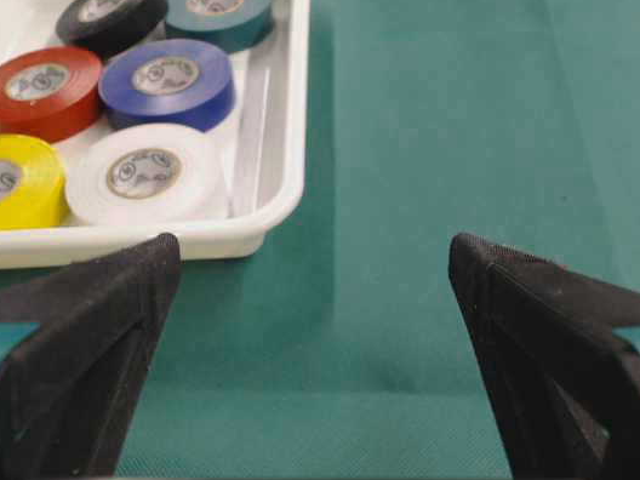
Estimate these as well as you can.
i need the depth for the point at (606,223)
Answer in mm.
356 mm
Need depth of the point at (622,441) from the camera. Answer in mm.
93 mm
Guess how far the point at (201,131) is from the lens. Answer in mm.
422 mm
How much larger is the depth of the point at (323,135) than that of the point at (140,247) (mm)?
268 mm
